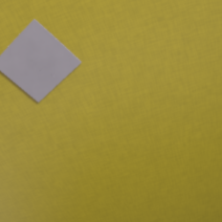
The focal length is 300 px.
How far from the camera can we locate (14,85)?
383mm

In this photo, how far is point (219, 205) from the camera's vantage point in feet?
1.788

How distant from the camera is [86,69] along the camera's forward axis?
15.17 inches

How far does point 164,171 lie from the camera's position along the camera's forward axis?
485 mm

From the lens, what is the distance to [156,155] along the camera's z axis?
1.530 feet

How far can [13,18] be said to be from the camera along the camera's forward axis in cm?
34.1

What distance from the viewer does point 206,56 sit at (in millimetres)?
394
